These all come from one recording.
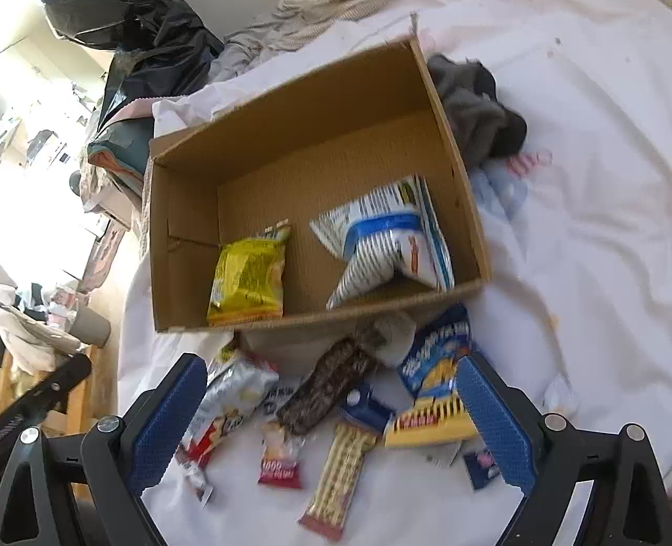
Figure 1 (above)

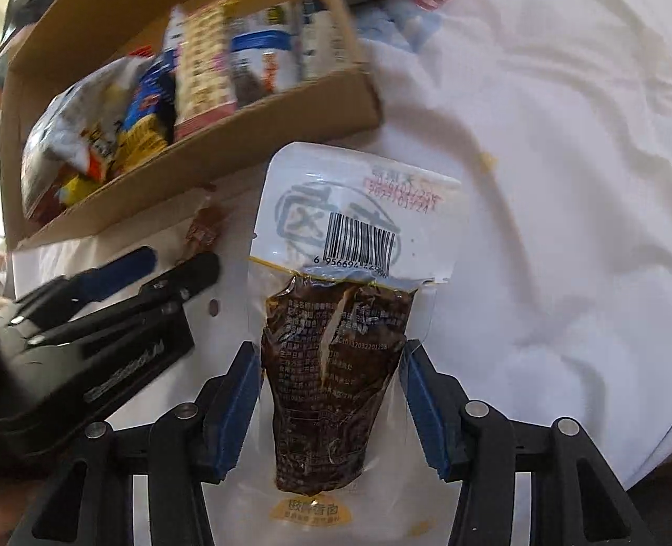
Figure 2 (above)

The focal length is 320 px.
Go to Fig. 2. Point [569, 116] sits 13.6 cm from the camera.
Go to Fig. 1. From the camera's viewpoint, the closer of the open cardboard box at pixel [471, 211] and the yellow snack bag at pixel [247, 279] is the open cardboard box.
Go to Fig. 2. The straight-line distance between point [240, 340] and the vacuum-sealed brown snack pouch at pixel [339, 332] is 9.2 cm.
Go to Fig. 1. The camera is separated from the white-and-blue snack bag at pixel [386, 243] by 22.6 cm.
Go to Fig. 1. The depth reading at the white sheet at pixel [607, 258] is 18.8 cm.
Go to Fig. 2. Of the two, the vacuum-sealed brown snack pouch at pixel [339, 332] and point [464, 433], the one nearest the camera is point [464, 433].
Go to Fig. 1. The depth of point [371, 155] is 29.9 cm.
